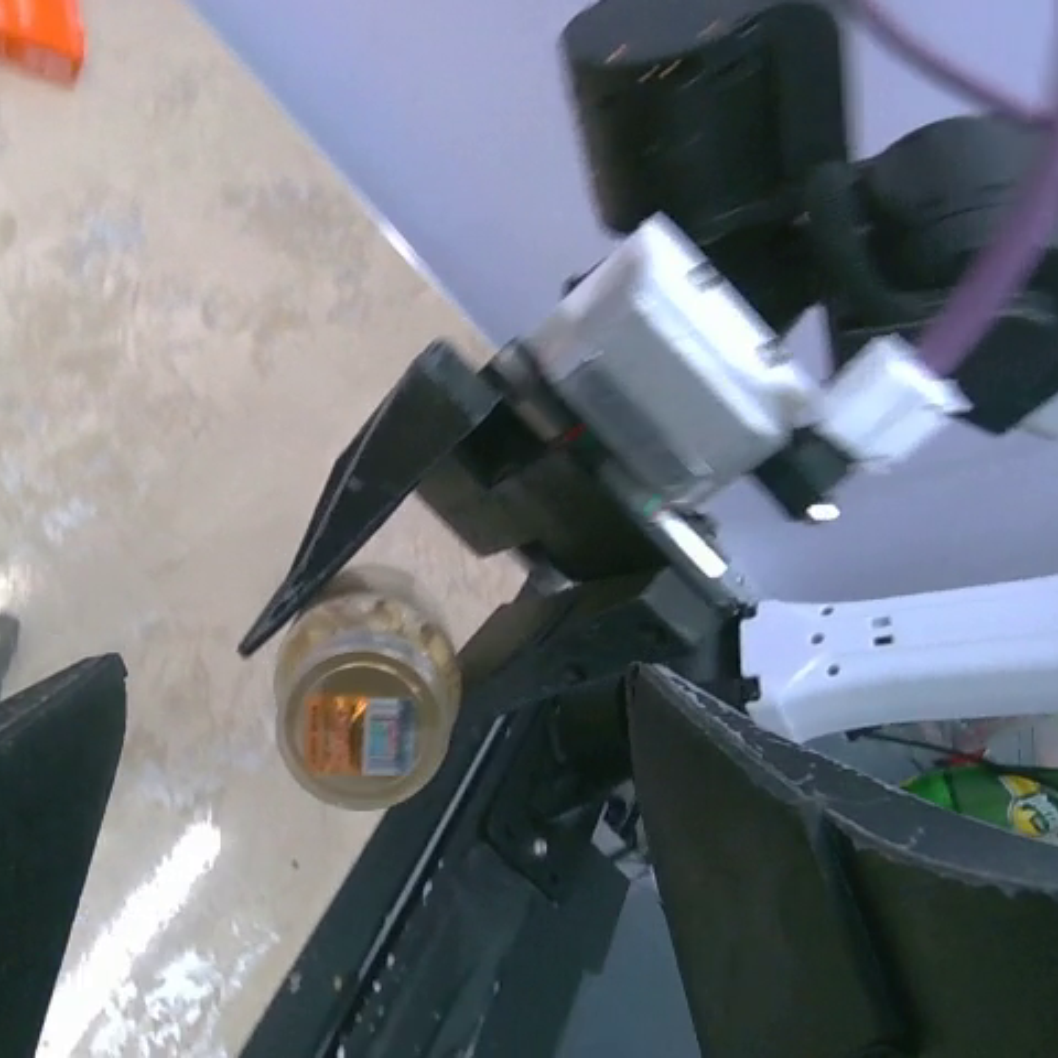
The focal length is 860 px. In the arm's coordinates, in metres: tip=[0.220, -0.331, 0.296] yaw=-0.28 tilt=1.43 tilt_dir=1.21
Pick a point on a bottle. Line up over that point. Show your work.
Bottle: pixel (369, 666)
Going straight down, the gripper lands at: (16, 907)
Offset right in the image ≈ 0.021 m
Offset up in the image ≈ 0.021 m
Image right, in the arm's axes = (cos(yaw), sin(yaw)) = (cos(-0.28), sin(-0.28)) = (0.961, -0.276)
Image up, in the arm's axes = (-sin(yaw), cos(yaw)) = (0.276, 0.961)
Move = offset right * image right + offset up * image up = 0.021 * (0.961, -0.276) + 0.021 * (0.276, 0.961) = (0.026, 0.014) m
Target = tip + move = (0.220, -0.331) + (0.026, 0.014) = (0.246, -0.317) m
Distance to move = sqrt(0.026^2 + 0.014^2) = 0.030 m
Lined up to begin with (within 0.02 m)? 0.030 >= 0.02, so no
